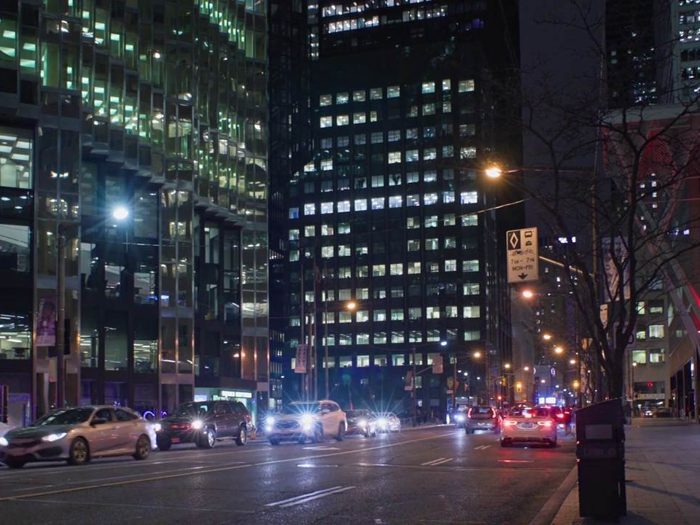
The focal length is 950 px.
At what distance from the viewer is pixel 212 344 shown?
7182 centimetres

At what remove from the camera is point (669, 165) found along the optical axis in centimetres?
1806

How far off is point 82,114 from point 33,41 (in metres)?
5.40

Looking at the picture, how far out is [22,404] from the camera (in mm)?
52283

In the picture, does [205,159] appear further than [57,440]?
Yes

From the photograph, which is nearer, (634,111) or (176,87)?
(634,111)

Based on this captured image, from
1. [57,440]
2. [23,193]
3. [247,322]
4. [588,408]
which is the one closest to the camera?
[588,408]

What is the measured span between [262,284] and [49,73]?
27.7 metres

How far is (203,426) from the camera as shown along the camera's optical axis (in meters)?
36.2

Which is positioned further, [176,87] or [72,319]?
[176,87]

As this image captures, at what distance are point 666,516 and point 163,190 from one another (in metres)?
54.3

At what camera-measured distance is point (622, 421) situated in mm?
12310

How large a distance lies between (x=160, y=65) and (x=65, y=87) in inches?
428

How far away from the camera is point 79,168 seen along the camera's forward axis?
55.2 metres

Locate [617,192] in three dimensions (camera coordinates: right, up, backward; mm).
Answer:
(5568, 1447, -19898)

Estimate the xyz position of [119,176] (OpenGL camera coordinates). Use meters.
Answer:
(-14.76, 5.48, -60.85)

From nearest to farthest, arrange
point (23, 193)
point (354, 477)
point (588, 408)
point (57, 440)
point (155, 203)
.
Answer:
1. point (588, 408)
2. point (354, 477)
3. point (57, 440)
4. point (23, 193)
5. point (155, 203)

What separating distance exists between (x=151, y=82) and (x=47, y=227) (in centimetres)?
1389

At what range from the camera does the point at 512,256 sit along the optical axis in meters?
26.6

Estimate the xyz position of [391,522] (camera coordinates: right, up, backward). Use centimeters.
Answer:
(54, -337, -1237)

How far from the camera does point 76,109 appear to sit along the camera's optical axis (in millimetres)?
54468

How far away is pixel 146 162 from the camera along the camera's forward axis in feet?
201

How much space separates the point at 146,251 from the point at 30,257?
1144 cm
